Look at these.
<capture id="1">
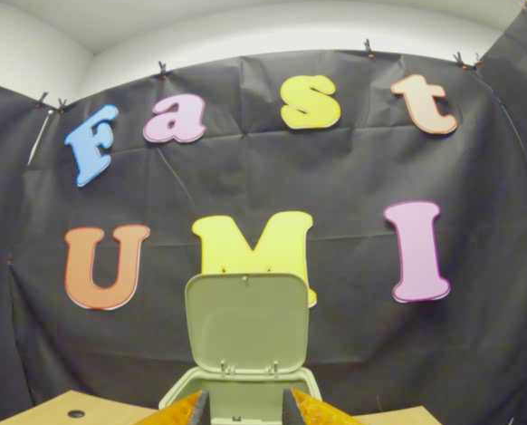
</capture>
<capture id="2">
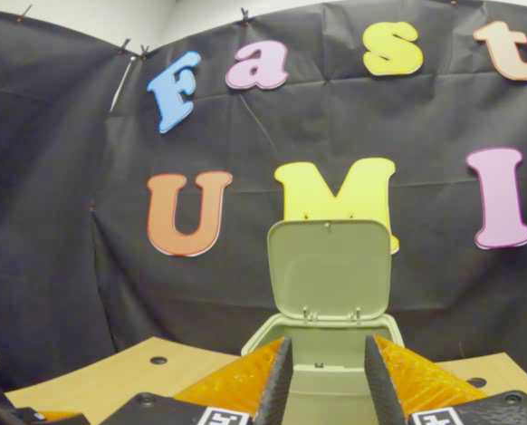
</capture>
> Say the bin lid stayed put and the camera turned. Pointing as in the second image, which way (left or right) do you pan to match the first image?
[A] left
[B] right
[B] right
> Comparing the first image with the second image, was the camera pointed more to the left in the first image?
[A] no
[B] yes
[A] no
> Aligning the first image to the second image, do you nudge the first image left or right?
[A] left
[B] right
[B] right
